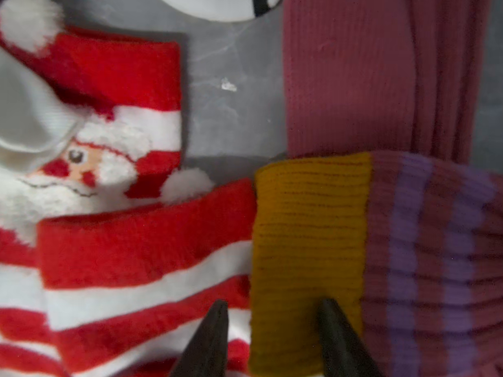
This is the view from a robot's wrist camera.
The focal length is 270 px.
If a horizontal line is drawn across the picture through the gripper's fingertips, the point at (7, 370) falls below it.
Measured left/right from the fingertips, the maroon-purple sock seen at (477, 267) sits 73 mm to the right.
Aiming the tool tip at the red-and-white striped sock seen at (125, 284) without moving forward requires 48 mm to the left and 12 mm up.
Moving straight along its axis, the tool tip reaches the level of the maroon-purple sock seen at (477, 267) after 8 mm.
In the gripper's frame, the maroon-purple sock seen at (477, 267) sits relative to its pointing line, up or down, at 13 mm up.
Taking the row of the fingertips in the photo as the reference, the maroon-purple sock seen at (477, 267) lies above it.
